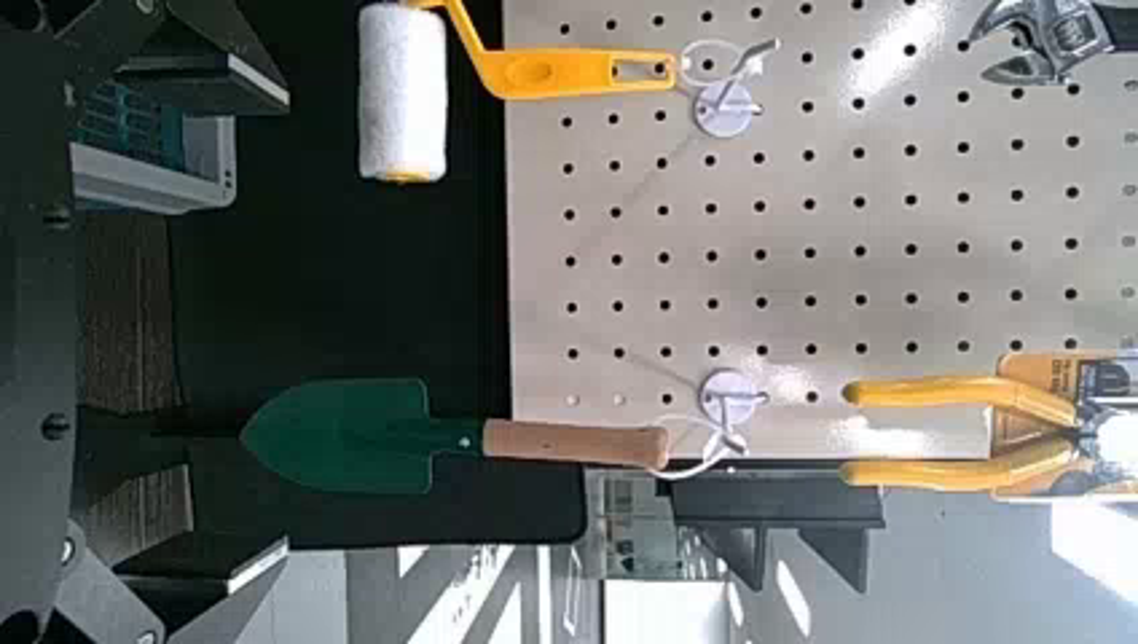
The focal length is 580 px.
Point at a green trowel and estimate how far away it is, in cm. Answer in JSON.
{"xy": [444, 438], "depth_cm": 28.5}
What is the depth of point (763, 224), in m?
0.348
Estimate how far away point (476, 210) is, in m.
0.393
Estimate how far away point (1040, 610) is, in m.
2.137
